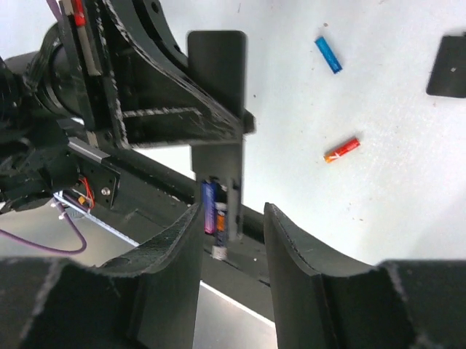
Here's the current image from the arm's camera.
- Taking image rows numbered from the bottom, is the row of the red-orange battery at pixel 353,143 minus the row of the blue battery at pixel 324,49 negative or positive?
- negative
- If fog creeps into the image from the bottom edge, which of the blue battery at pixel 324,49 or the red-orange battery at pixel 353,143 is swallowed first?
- the red-orange battery
